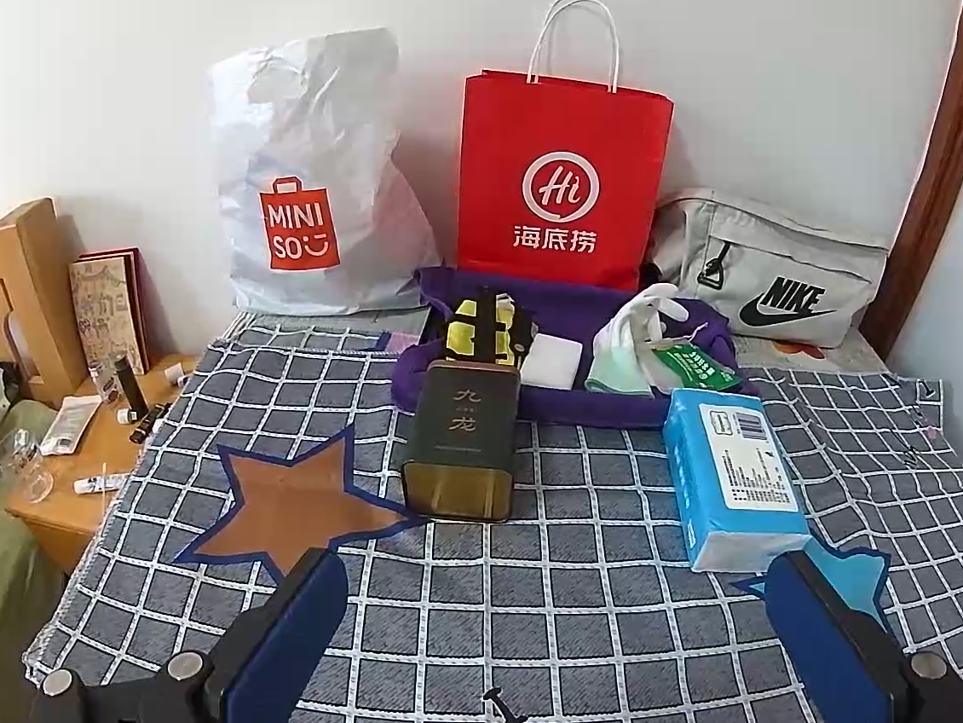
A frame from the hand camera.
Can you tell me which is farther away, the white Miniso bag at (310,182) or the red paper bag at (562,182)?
The red paper bag.
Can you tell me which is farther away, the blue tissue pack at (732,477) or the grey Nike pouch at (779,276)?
The grey Nike pouch.
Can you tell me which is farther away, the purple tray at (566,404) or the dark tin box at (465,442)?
The purple tray.
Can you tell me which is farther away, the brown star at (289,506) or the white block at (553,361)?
The white block.
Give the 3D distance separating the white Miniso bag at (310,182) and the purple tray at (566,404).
32.9cm.
